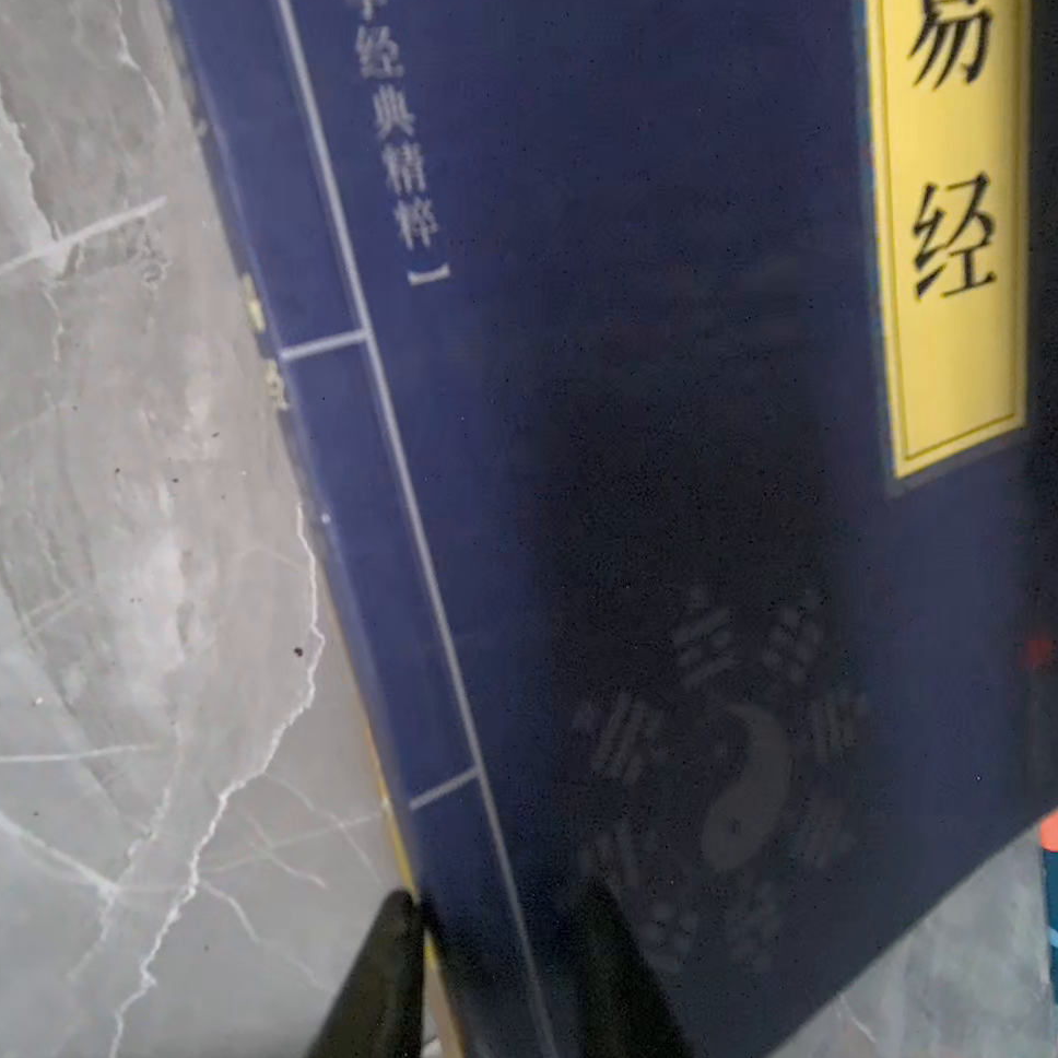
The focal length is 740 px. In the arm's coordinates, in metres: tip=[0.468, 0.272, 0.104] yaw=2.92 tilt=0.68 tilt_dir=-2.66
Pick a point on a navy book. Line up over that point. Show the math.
Navy book: pixel (646, 327)
Spot straight below the gripper: (484, 928)
Gap right in the image ≈ 0.020 m
Gap up in the image ≈ 0.072 m
Image right, in the arm's axes = (cos(yaw), sin(yaw)) = (cos(2.92), sin(2.92)) = (-0.976, 0.220)
Image up, in the arm's axes = (-sin(yaw), cos(yaw)) = (-0.220, -0.976)
Move = gap right · image right + gap up · image up = 0.020 · (-0.976, 0.220) + 0.072 · (-0.220, -0.976) = (-0.035, -0.066) m
New position = tip + move = (0.468, 0.272) + (-0.035, -0.066) = (0.433, 0.206) m
Length of the move = √((-0.035)² + (-0.066)²) = 0.075 m
Lined up before moving (within 0.02 m)? 0.075 ≥ 0.02, so no
